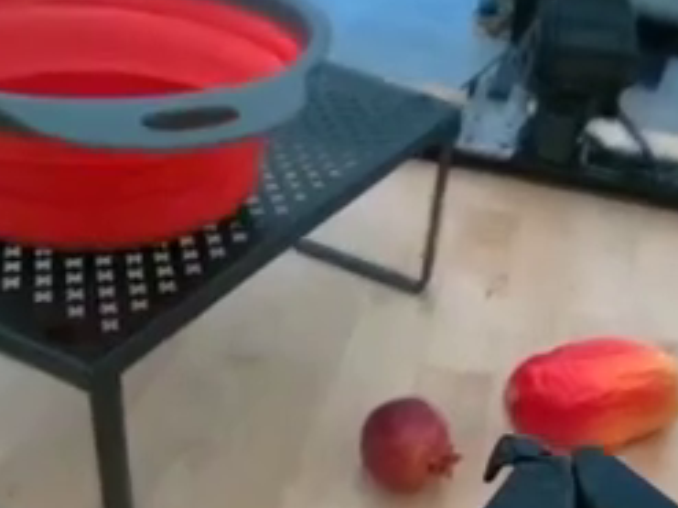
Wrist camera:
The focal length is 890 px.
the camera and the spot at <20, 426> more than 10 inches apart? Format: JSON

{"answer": true}

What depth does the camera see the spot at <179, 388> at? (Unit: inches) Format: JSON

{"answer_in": 20.6}

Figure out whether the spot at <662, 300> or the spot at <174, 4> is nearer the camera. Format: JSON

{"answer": "spot at <174, 4>"}

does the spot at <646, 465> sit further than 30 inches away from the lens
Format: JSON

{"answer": false}

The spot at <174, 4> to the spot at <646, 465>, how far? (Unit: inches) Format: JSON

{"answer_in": 14.0}

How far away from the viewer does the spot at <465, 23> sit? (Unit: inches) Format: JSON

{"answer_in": 144.7}

